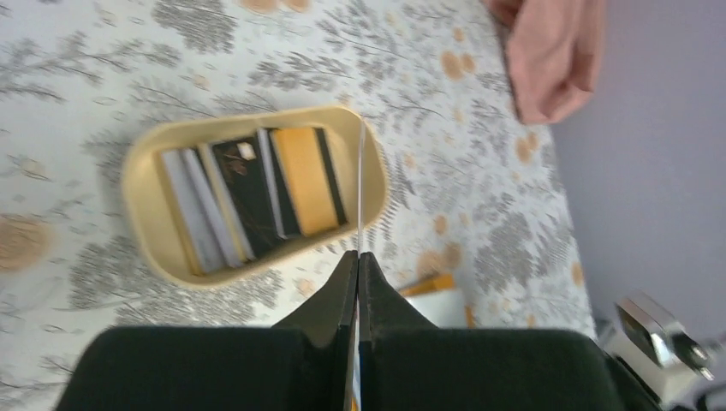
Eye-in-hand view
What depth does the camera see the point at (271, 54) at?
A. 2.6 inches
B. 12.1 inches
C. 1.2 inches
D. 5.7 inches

B

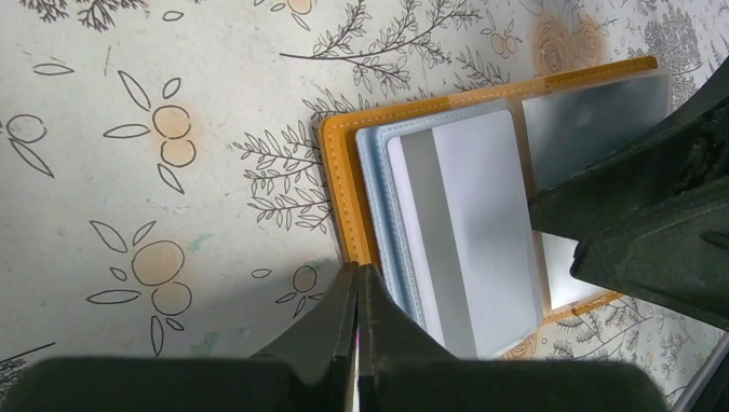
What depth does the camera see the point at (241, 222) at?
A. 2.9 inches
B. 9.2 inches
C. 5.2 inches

C

